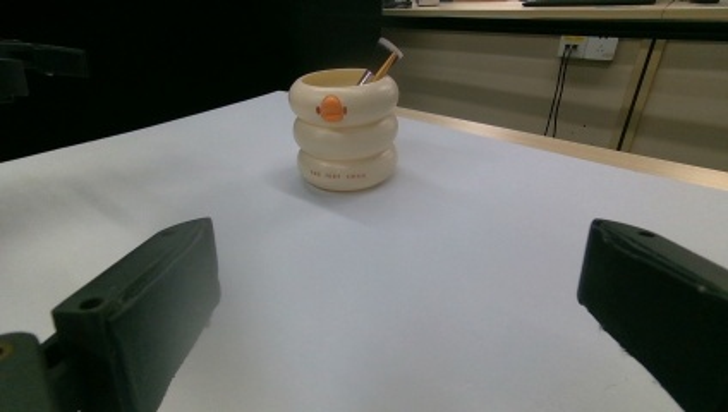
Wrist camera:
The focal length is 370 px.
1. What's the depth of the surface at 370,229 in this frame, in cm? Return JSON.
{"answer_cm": 30.4}
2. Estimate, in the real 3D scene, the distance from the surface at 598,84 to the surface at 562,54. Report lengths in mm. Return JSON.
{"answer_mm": 164}
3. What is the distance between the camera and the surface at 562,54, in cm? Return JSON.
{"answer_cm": 129.0}
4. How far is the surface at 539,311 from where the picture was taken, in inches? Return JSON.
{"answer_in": 8.7}
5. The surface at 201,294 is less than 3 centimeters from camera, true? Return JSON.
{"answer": false}
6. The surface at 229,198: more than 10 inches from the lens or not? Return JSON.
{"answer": true}
